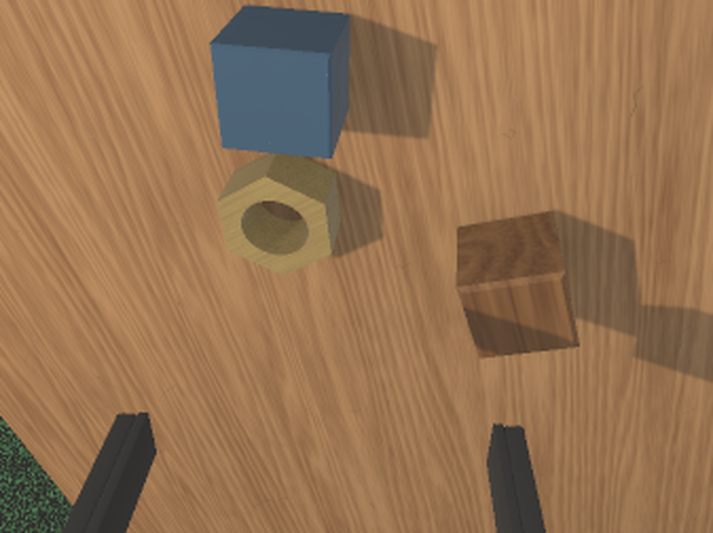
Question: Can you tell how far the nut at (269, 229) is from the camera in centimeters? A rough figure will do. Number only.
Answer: 20

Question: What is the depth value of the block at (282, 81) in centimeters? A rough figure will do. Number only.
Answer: 14

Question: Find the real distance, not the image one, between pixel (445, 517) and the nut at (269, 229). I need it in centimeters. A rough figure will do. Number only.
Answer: 18

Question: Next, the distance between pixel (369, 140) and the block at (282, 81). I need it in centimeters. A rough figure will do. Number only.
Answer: 5

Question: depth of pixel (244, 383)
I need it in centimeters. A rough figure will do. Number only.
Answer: 27

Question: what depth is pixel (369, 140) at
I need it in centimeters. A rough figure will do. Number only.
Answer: 18

